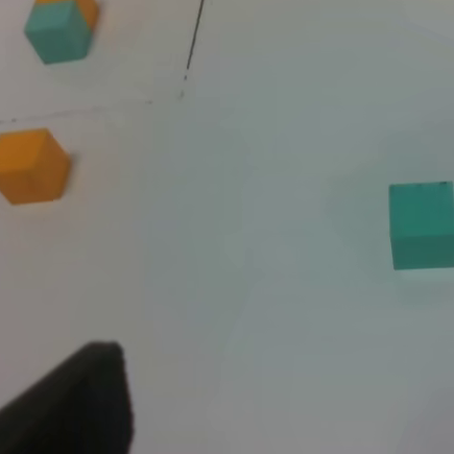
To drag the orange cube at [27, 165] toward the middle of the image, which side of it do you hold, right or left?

right

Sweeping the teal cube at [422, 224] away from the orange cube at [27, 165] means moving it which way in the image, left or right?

right

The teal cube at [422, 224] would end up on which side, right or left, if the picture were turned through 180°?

left

